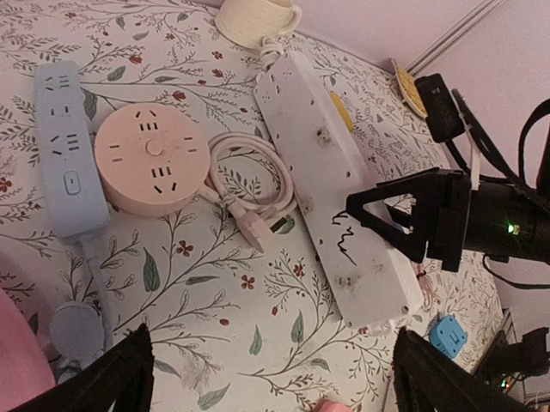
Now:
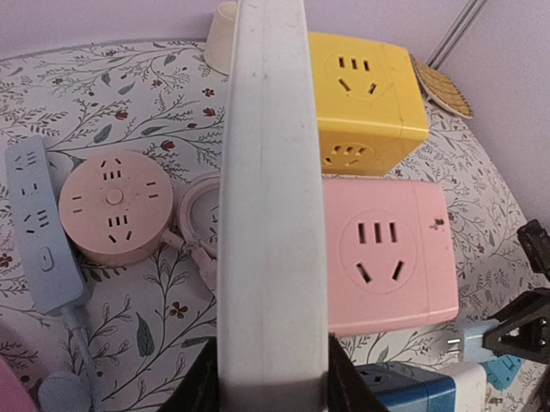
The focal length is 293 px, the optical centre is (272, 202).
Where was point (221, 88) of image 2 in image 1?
[228, 54]
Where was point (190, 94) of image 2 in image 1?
[201, 53]
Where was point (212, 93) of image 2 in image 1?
[221, 56]
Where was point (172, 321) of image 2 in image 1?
[178, 258]
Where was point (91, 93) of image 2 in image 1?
[105, 33]
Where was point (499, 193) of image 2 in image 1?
hidden
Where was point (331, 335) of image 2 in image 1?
moved
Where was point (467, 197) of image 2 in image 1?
hidden
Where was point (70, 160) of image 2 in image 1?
[82, 92]
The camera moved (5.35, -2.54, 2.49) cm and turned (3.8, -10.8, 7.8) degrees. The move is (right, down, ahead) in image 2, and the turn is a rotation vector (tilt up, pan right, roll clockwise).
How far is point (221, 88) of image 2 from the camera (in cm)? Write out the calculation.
Match in image 1: (228, 54)
Lens distortion: too large to triangulate
Depth by eye ≈ 37.0 cm
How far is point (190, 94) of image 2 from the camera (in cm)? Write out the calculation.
Match in image 1: (201, 53)
Lens distortion: too large to triangulate
Depth by eye ≈ 34.7 cm
